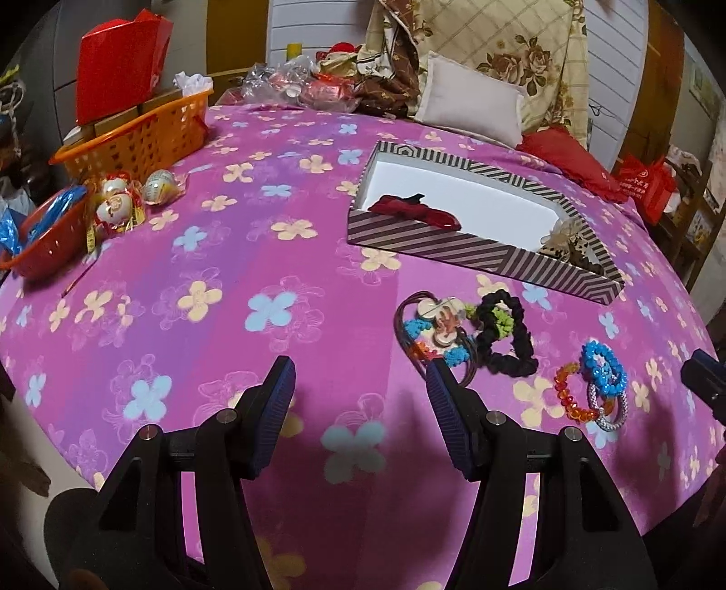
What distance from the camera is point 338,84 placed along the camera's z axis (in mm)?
749

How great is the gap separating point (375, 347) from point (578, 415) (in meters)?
0.17

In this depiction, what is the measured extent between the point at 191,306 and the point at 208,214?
137 mm

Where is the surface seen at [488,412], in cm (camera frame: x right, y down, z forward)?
(4.1, 3.7, 7.7)

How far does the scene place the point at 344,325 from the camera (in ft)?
0.64

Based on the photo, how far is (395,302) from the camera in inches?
8.38

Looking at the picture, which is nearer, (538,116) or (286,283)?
(286,283)

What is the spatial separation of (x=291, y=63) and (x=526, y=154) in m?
0.85

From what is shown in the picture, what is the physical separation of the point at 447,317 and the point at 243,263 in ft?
0.56

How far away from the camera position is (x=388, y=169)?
37.7 cm

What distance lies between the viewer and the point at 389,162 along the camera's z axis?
0.40 meters

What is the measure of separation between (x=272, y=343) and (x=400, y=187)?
262mm

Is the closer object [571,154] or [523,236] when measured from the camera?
[523,236]

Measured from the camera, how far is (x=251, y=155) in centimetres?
39.8

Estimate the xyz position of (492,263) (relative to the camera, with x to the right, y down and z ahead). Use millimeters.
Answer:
(124, -31, 238)

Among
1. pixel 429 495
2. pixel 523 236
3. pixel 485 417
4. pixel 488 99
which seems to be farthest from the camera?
pixel 488 99

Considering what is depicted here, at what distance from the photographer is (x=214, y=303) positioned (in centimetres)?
19.5

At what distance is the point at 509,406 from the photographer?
0.16 m

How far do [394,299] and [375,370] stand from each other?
0.06 meters

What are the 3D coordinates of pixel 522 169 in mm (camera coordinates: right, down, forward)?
(374, -292, 515)

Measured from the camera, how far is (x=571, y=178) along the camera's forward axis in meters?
0.59

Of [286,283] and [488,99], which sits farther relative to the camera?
[488,99]

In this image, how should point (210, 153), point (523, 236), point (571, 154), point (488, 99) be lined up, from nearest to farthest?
point (523, 236), point (210, 153), point (571, 154), point (488, 99)
